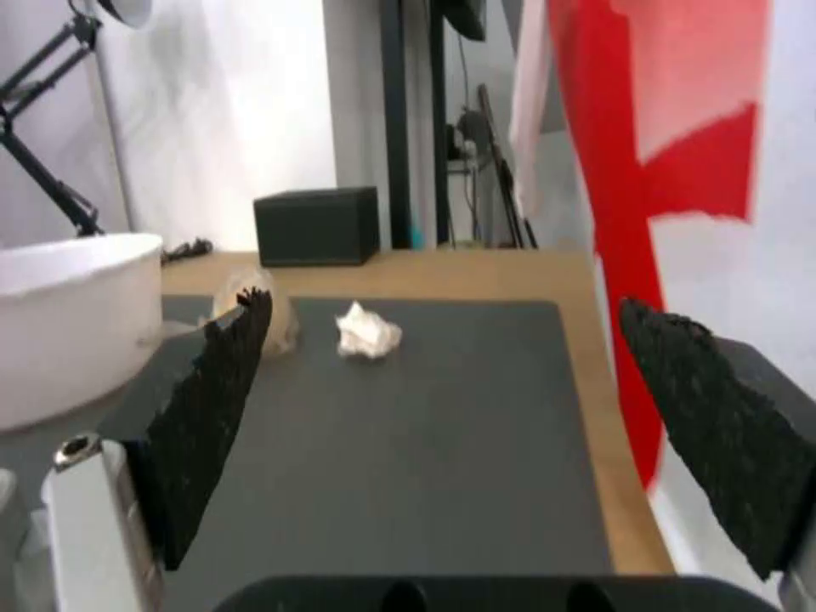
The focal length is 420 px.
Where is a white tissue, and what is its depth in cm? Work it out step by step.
Position in the image: (370, 337)
Endpoints: (335, 321), (387, 351)
Apparent span = √((387 − 335)² + (351 − 321)²) = 60 px
Actual span ≈ 6.7 cm
Distance from the camera = focal length × actual span / apparent span = 420 × 6.7 / 60 = 46.9 cm
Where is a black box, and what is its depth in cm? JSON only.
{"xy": [330, 226], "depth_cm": 72.4}
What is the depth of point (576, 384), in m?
0.379
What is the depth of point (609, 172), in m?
0.210
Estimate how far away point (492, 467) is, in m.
0.294
